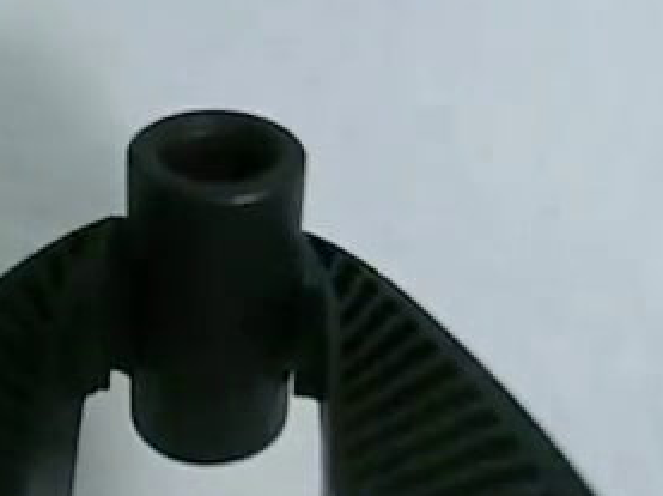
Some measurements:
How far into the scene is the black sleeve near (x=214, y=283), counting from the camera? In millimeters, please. About 119mm from the camera.
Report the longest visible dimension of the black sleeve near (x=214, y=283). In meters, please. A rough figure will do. Somewhere around 0.04m.
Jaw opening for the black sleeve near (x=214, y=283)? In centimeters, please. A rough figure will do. Around 2cm across.
